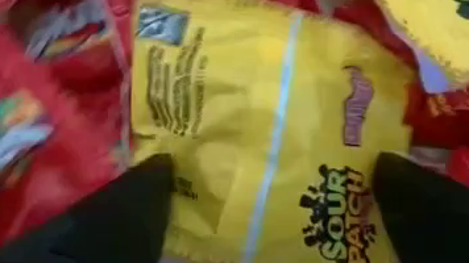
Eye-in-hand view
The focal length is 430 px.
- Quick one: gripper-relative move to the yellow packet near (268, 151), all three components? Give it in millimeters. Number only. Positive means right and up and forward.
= -4, +12, -15
